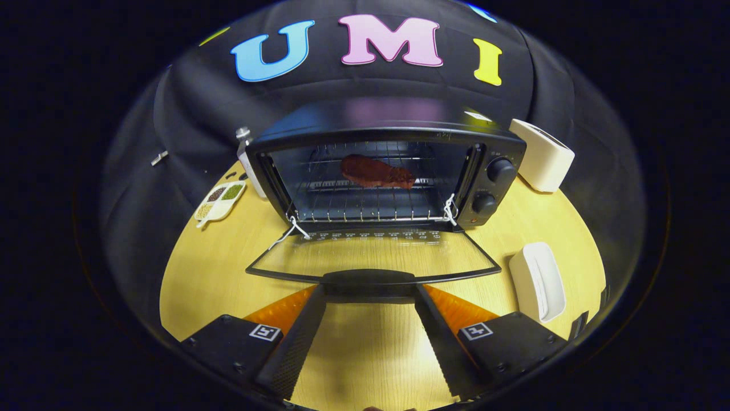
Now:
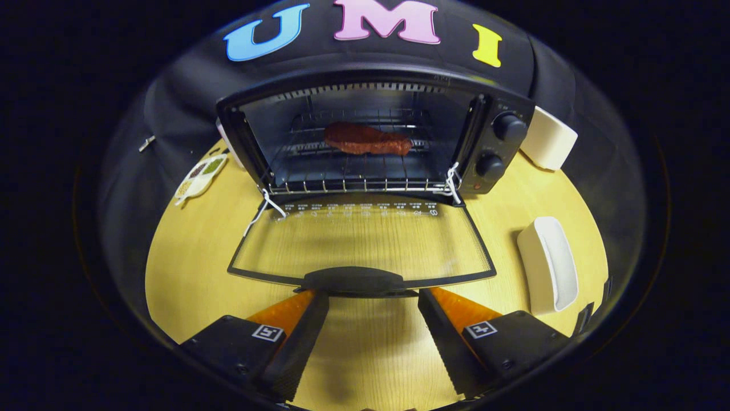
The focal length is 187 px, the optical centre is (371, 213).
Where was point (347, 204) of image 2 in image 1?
[363, 233]
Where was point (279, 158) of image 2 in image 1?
[300, 194]
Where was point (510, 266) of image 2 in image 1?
[502, 285]
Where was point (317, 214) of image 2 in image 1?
[337, 239]
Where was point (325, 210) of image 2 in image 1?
[344, 238]
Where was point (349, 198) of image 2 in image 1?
[365, 228]
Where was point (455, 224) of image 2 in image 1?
[454, 250]
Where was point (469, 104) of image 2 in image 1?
[466, 153]
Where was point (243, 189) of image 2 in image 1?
[266, 218]
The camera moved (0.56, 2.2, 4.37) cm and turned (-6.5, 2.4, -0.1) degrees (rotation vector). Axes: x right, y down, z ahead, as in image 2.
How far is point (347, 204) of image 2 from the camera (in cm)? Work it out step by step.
Same point in image 1: (363, 233)
Lens distortion: small
Without the rotation = (363, 233) rotated by (6.5, -2.4, 0.1) degrees = (355, 212)
Disparity in x = 355 - 347 = 8 px, too small to triangulate
Estimated depth ≈ 24.3 cm
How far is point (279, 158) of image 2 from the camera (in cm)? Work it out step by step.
Same point in image 1: (300, 194)
Lens distortion: too large to triangulate
Estimated depth ≈ 23.4 cm
